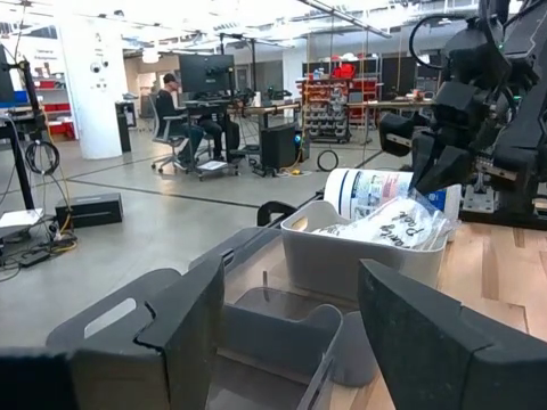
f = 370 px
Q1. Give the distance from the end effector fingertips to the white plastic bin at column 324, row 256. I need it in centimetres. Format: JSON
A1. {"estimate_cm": 26.6}

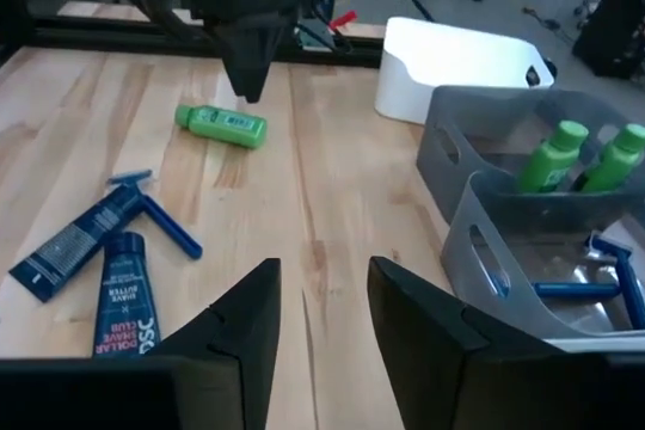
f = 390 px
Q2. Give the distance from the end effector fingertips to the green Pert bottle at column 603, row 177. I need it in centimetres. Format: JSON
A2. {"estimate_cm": 36.1}

